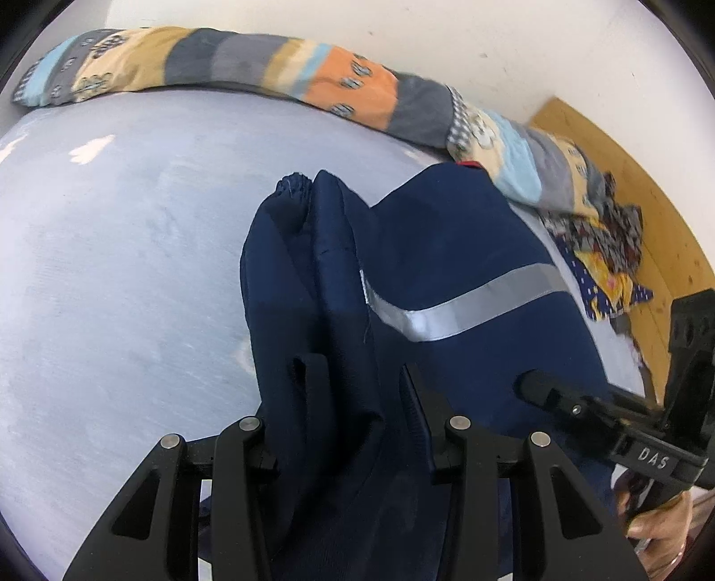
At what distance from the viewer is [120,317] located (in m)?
0.155

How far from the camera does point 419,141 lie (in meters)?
0.486

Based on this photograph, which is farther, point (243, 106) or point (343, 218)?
point (243, 106)

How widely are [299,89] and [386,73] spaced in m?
0.198

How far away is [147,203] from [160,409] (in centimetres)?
20.7

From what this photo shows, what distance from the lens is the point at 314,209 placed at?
0.183 metres

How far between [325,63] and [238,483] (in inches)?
23.27

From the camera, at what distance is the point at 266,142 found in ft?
1.096

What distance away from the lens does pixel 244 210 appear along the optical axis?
0.832 feet

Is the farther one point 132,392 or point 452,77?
point 452,77

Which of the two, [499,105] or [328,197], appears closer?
[328,197]

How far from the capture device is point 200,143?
0.287 metres

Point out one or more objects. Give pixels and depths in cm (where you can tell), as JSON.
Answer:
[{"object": "pale blue bed", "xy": [111, 267]}, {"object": "rolled patchwork quilt", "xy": [267, 75], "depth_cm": 36.0}, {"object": "large navy blue work garment", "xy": [447, 250]}, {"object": "wooden headboard", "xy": [644, 191]}]

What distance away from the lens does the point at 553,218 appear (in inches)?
23.36

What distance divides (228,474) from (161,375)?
14.4 cm

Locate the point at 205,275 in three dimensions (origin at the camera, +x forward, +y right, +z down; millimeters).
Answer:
(203, -125, -19)

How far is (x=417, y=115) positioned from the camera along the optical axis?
0.436 metres

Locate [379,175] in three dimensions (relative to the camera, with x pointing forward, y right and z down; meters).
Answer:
(0.395, 0.037, -0.192)
